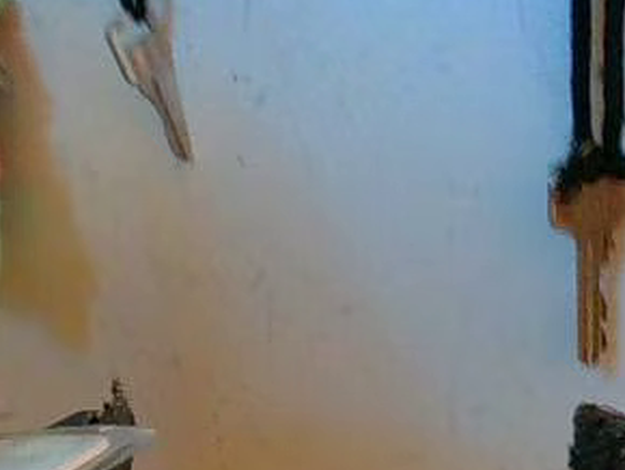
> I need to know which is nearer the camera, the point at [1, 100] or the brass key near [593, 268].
brass key near [593, 268]
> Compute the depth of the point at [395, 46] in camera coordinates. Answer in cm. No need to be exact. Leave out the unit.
21
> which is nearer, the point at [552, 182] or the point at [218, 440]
point at [552, 182]
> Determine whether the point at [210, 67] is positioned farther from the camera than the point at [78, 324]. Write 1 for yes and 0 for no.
0
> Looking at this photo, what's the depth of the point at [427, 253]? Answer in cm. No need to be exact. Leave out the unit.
22
